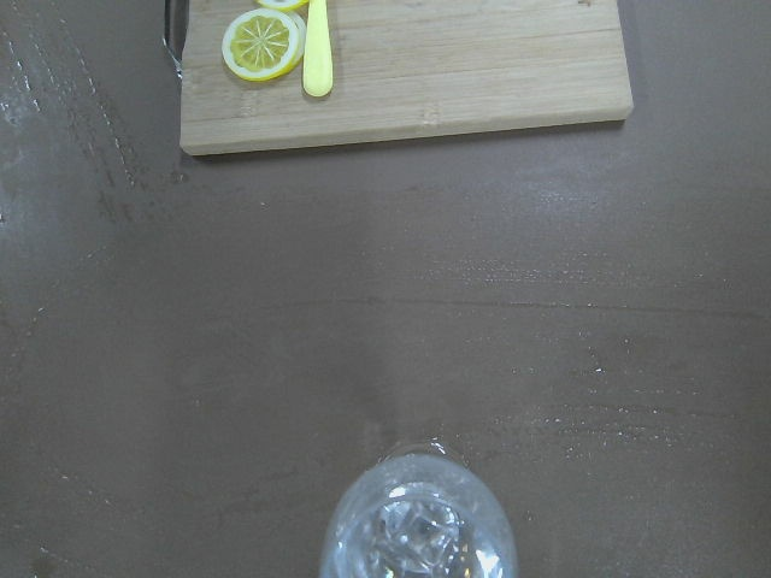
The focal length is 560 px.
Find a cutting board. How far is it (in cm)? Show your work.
Pixel: (482, 74)
Edges: (183, 77), (627, 77)
Size in the image = 627 - 183 = 444 px
Physical size ≈ 32.7 cm
Depth = focal length * physical size / size in the image = 560 * 32.7 / 444 = 41.2 cm
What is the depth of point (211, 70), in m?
0.422
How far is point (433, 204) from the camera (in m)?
0.406
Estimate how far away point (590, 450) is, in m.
0.363
